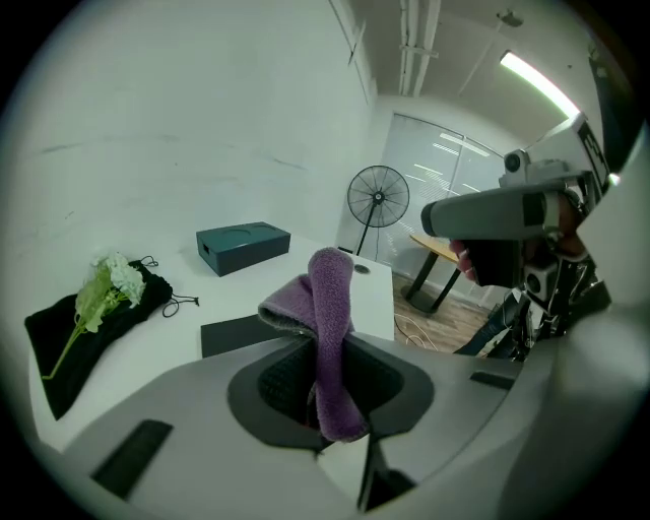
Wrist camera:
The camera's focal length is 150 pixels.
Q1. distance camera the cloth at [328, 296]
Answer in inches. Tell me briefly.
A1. In this image, the depth of the cloth at [328, 296] is roughly 4.0 inches.

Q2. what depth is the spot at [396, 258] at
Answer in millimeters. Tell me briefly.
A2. Seen from the camera, the spot at [396, 258] lies at a depth of 2331 millimeters.

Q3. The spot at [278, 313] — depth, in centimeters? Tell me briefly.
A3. The depth of the spot at [278, 313] is 10.5 centimeters.

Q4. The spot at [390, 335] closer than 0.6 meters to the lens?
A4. Yep.

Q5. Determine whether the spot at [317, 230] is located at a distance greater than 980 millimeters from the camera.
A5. Yep.

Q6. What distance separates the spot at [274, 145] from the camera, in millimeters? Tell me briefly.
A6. The range from the camera to the spot at [274, 145] is 537 millimeters.

